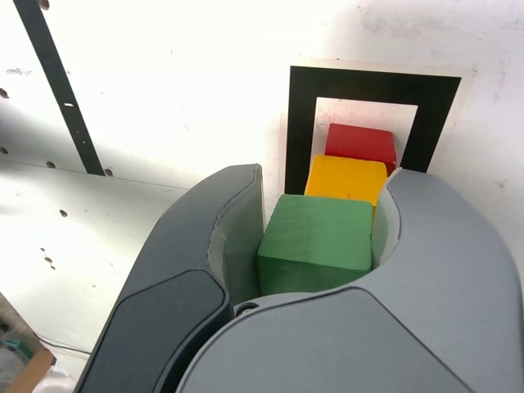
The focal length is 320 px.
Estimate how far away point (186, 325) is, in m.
0.064
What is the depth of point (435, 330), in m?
0.054
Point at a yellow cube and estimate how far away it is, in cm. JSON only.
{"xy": [341, 178], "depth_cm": 16.5}
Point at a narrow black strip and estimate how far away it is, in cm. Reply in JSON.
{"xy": [29, 12], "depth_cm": 21.7}
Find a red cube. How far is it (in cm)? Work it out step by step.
Pixel: (348, 141)
Edges: (327, 142), (395, 154)
Apparent size = sqrt((395 - 327)^2 + (154 - 142)^2) = 69 px
Actual size ≈ 4.0 cm
Distance = focal length * actual size / apparent size = 320 * 4.0 / 69 = 18.6 cm
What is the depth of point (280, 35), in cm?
18.8
